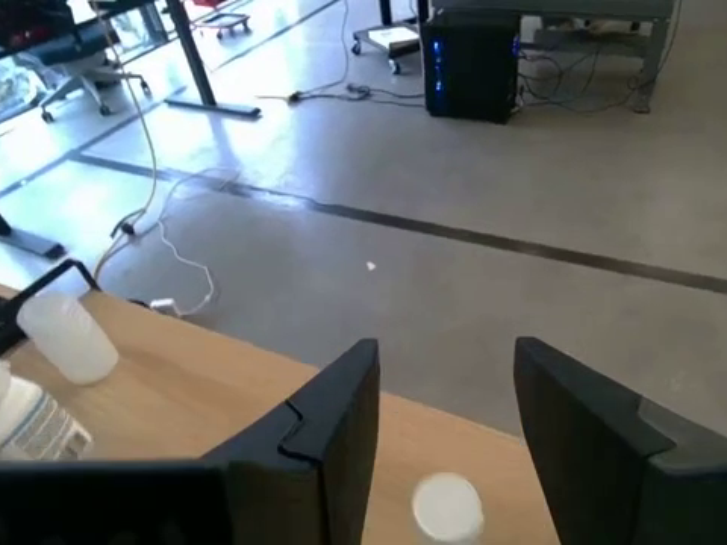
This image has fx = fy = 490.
What is the real-world size of the white bottle at column 56, row 323 at its longest? No need to be exact.
About 66 mm.
i need the depth for the white bottle at column 56, row 323
No need to be exact.
About 292 mm.
